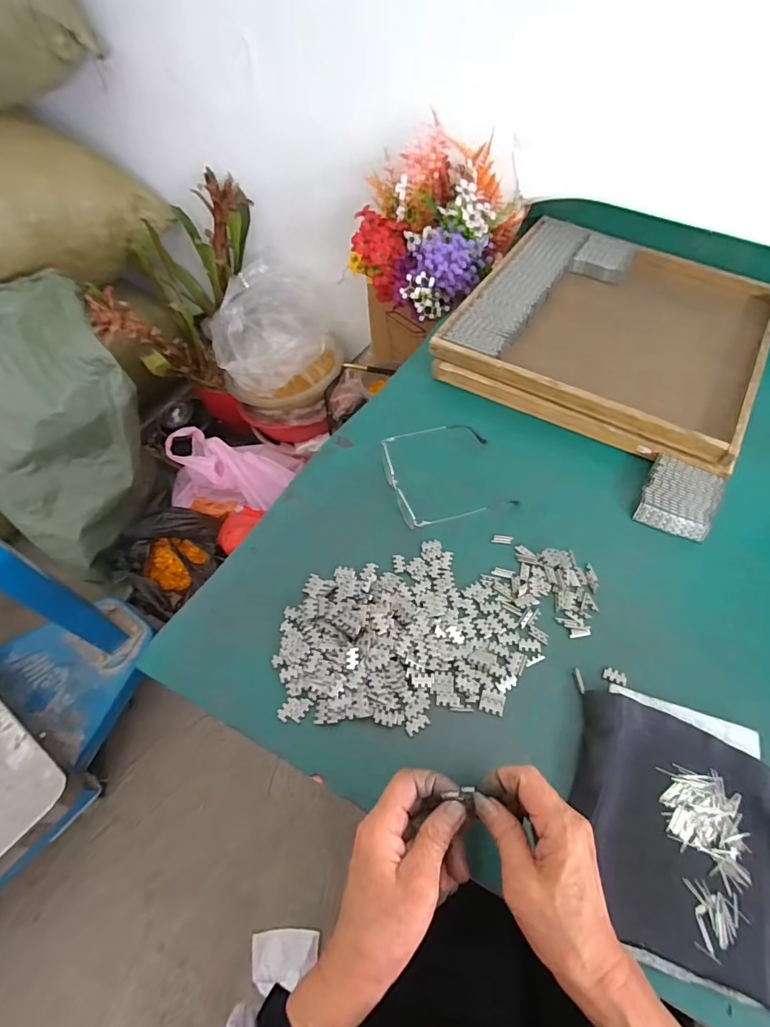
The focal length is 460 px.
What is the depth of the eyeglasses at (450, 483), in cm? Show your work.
Opposite edges: (389, 485), (494, 460)
True span ≈ 12.8 cm
Span in the image = √((494 - 389)² + (485 - 460)²) = 108 px
Depth = focal length × true span / span in the image = 460 × 12.8 / 108 = 54.5 cm
